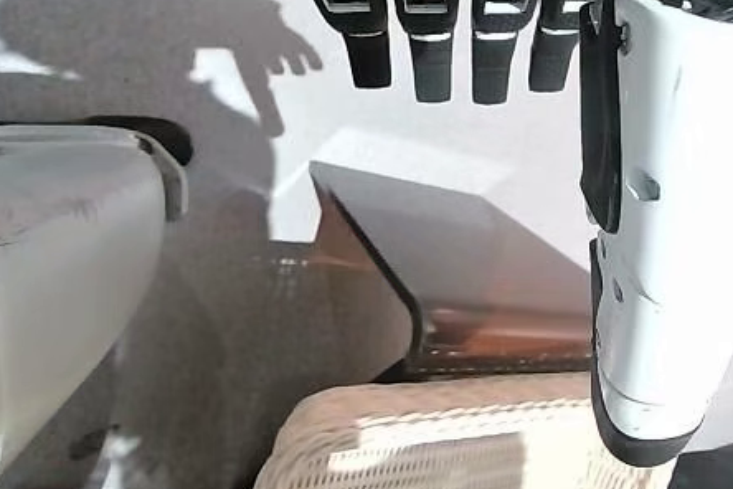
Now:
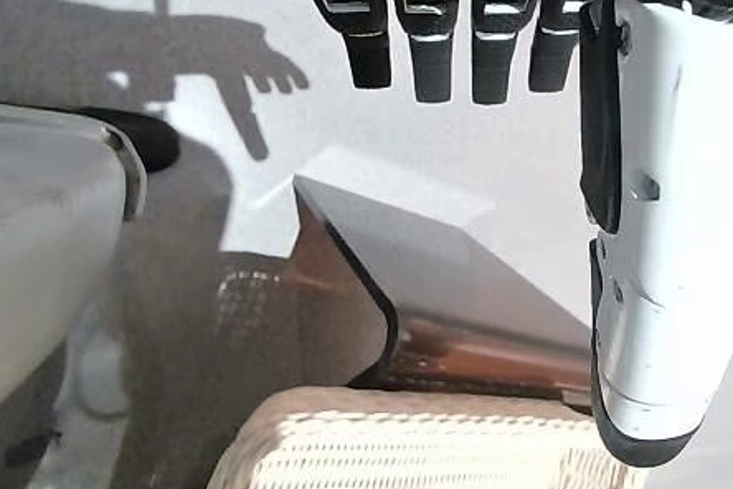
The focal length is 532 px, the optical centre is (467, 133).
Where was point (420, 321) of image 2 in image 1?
[443, 310]
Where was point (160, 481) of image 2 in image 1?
[218, 459]
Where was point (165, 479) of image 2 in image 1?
[223, 457]
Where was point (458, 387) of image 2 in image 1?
[487, 370]
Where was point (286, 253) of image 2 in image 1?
[310, 238]
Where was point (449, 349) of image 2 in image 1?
[474, 335]
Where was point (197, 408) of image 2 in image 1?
[244, 390]
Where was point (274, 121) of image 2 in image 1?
[289, 103]
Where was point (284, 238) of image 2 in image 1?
[307, 224]
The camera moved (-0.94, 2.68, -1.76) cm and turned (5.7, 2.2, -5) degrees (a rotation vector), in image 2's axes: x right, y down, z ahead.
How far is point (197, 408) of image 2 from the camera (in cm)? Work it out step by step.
In image 1: (244, 390)
Lens distortion: small
With the camera's turn undone = (244, 390) rotated by (-5.7, -2.2, 5) degrees = (181, 441)
Shift in y = 441 − 408 = 33 px
Pixels from centre = 441 − 133 = 308 px
Depth = (focal length × move down − pixels from centre × move ahead) ÷ shift = (532 × 2.68 − 308 × (-1.76)) ÷ 33 = (1425.76 − (-542.08)) ÷ 33 = 1967.84 ÷ 33 = 59.6 cm
